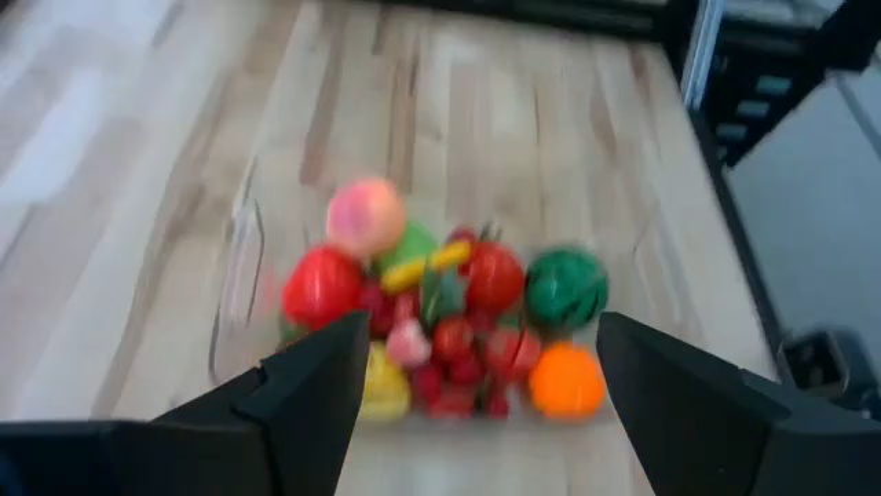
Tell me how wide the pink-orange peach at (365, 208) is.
About 5.3 cm
